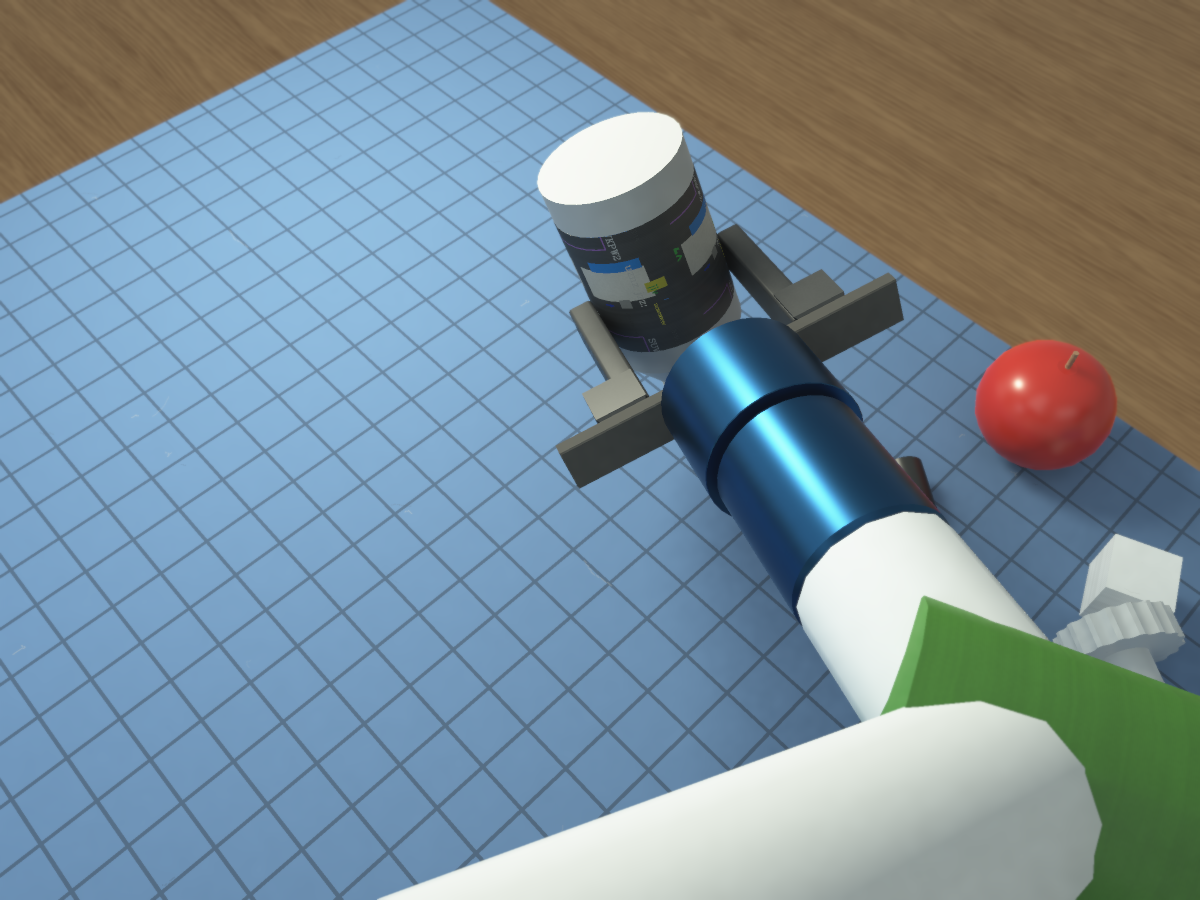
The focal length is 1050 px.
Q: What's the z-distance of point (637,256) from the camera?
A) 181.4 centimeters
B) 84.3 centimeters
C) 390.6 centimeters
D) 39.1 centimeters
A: D
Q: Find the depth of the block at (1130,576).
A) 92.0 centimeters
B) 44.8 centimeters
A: B
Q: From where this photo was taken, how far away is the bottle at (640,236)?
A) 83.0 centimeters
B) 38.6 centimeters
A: B
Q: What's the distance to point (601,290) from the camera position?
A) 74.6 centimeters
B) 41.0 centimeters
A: B
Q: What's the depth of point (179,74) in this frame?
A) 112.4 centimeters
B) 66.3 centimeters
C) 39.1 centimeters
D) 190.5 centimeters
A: D
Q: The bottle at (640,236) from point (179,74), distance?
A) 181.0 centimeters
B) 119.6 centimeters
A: A
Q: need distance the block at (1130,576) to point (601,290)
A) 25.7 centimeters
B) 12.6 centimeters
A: A
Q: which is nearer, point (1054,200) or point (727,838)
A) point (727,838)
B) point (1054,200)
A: A
